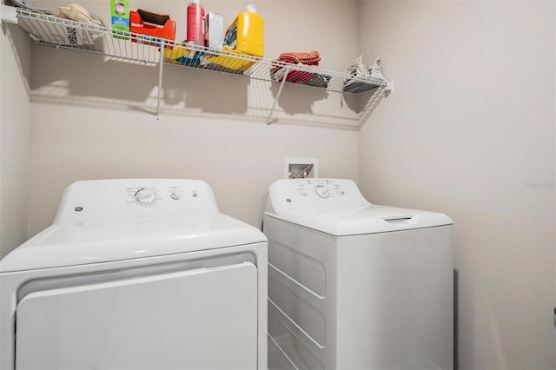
Prompt: From where the camera sits, does the wall-mounted shelf at column 191, row 57 lie nearer than the surface at column 336, row 15? (yes/no)
Response: yes

Prompt: I'd like to know the distance between the orange detergent jug at column 246, row 33 and the metal shelf support rod at column 160, row 80. Use m.
Response: 0.40 metres

Prompt: depth from camera for the metal shelf support rod at column 160, row 80
Use m.
Response: 1.36 metres

Prompt: What's the range from the camera to the orange detergent jug? Use m.
Response: 1.38 metres

